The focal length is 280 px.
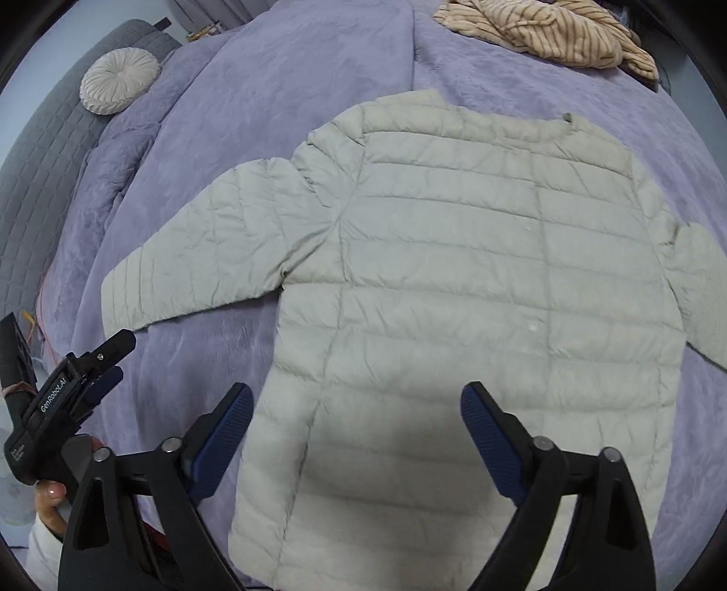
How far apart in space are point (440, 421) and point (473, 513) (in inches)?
3.32

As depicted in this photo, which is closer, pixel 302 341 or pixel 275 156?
pixel 302 341

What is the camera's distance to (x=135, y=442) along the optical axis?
29.4 centimetres

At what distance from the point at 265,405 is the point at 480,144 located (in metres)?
0.33

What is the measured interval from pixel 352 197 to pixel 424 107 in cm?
14.3

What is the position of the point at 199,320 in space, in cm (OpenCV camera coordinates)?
(-18.1, 1.1, 29.2)

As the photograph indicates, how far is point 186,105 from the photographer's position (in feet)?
1.50

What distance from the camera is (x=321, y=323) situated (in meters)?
0.23

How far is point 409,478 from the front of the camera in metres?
0.18

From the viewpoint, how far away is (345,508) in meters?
0.18

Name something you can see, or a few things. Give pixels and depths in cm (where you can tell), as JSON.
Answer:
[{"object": "round pleated cushion", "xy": [119, 76]}, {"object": "purple blanket", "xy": [282, 69]}, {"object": "pale quilted jacket", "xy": [478, 255], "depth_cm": 21.6}, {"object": "grey quilted headboard", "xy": [42, 151]}, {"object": "striped tan garment", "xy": [550, 30]}]

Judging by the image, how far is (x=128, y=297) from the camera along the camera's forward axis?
0.33m

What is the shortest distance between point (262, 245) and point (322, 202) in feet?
0.24

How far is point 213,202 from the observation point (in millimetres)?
285

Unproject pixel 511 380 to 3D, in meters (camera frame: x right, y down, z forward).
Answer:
(0.116, 0.052, 0.182)

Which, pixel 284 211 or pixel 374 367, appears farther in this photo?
pixel 284 211

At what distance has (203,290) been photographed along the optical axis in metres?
0.28

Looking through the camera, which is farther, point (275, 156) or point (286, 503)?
point (275, 156)
